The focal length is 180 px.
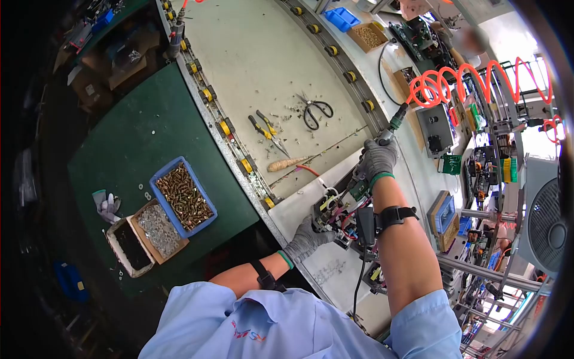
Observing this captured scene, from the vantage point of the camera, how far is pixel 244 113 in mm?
597

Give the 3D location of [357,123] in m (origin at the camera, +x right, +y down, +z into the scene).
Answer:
(0.269, -0.238, 0.719)

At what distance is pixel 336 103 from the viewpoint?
2.276 feet

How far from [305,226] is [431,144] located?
0.783m

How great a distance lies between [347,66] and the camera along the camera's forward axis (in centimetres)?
66.5

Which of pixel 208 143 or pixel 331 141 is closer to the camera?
pixel 208 143

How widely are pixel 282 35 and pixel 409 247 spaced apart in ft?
2.899

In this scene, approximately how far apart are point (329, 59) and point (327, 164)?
0.467 meters

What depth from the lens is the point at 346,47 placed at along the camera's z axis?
0.614 meters

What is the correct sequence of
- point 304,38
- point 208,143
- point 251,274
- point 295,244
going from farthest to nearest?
point 304,38 → point 208,143 → point 295,244 → point 251,274

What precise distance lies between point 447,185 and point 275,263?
3.486ft

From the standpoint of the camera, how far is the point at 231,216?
513mm

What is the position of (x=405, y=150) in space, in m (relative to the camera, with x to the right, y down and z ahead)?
(0.490, -0.129, 0.692)

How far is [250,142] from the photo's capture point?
0.608 m

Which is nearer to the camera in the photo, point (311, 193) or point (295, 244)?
point (295, 244)

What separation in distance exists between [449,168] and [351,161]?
640 millimetres

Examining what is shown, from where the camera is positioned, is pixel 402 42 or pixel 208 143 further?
pixel 402 42

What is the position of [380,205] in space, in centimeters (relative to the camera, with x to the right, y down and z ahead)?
(16.5, 4.8, 31.8)

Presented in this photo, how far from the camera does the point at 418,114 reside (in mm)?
722

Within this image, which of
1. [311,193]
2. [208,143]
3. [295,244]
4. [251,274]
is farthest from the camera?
[311,193]

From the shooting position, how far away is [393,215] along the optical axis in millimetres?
280

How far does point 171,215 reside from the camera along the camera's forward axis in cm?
42.3

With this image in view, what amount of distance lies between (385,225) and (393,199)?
0.050m
